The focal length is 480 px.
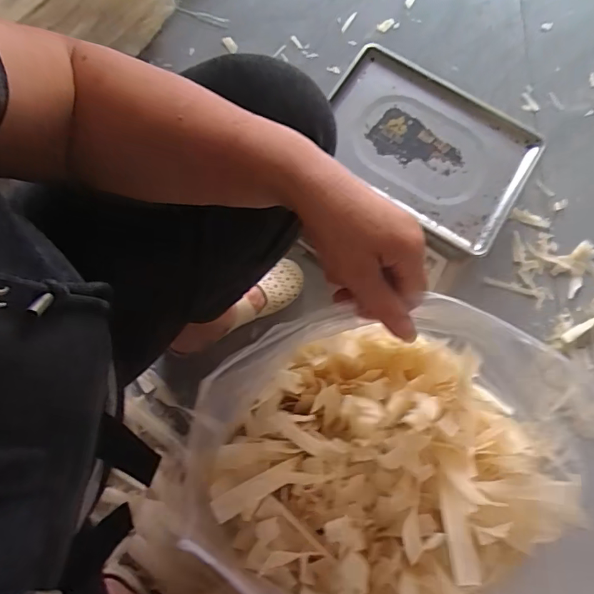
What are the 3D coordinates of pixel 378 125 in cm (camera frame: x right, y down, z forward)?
(13.2, -27.7, 77.2)

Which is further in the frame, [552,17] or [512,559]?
[552,17]

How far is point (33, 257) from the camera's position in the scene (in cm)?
25.2

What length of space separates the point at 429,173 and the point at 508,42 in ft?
1.35

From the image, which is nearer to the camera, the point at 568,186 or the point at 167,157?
the point at 167,157

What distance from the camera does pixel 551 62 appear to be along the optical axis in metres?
0.93

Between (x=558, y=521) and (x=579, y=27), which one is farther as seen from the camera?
(x=579, y=27)

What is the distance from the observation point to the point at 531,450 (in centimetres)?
44.8

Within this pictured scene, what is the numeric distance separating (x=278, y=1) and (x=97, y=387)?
0.92 metres

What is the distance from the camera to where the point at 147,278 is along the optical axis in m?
0.46

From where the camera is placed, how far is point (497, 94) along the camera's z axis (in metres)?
0.91

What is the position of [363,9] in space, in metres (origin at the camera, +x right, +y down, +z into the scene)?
(0.132, -0.571, 0.947)

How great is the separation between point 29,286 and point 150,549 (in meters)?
0.54

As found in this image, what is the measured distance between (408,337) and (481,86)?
0.78 metres

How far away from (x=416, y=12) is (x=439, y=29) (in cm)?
5.6

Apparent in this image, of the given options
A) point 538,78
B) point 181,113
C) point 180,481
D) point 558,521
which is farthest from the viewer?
point 538,78

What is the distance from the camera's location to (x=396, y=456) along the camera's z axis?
0.42 metres

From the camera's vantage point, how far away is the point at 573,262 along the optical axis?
0.83 metres

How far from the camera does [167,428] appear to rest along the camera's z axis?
0.74m

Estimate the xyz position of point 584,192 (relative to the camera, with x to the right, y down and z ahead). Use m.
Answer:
(0.528, -0.191, 0.876)

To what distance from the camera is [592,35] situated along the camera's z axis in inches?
37.61

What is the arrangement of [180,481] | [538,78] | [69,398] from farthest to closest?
[538,78]
[180,481]
[69,398]

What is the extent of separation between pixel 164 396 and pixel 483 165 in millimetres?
628
